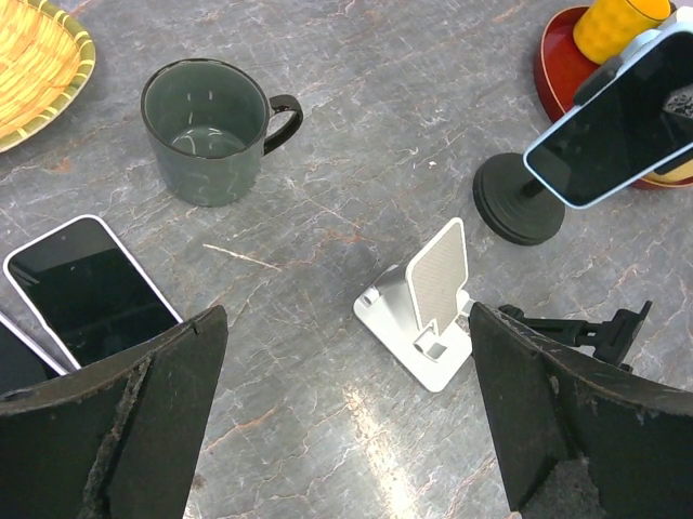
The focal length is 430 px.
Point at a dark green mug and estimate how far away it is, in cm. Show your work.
Location: (206, 110)
Endpoints: (164, 177), (247, 74)
Size in pixels = sqrt((247 - 164)^2 + (177 - 74)^2) = 132 px
True size ≈ 10.4 cm
Distance = focal length * true size / size in pixels = 430 * 10.4 / 132 = 33.9 cm
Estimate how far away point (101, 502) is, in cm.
7.6
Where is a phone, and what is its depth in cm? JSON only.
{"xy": [85, 287], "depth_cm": 31.6}
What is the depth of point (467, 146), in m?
0.49
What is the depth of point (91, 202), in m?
0.35
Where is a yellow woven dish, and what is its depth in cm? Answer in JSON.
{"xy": [47, 49], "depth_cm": 36.1}
